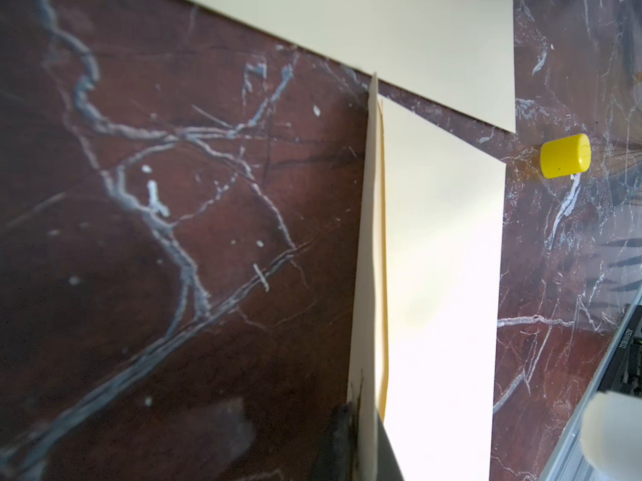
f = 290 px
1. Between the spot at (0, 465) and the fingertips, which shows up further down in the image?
The spot at (0, 465)
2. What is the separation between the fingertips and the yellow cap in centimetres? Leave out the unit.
21.9
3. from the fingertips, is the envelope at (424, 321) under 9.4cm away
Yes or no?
Yes
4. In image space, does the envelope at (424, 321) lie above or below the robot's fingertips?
Above
